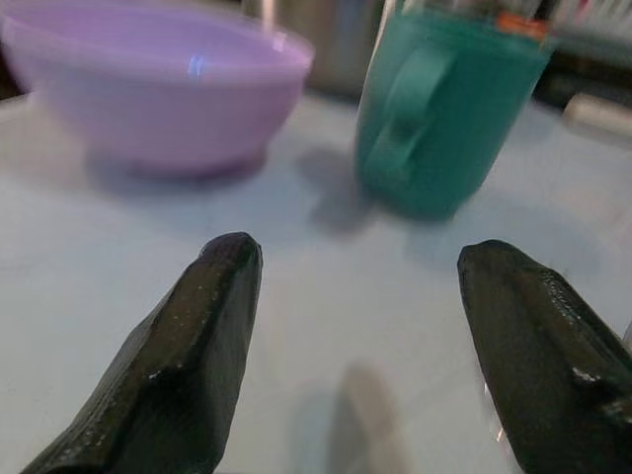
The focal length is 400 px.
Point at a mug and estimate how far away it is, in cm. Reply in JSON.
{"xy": [434, 118], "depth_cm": 16.6}
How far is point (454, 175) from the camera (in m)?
0.187
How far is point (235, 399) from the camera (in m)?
0.079
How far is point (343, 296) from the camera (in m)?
0.159
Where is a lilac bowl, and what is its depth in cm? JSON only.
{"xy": [149, 89], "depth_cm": 14.7}
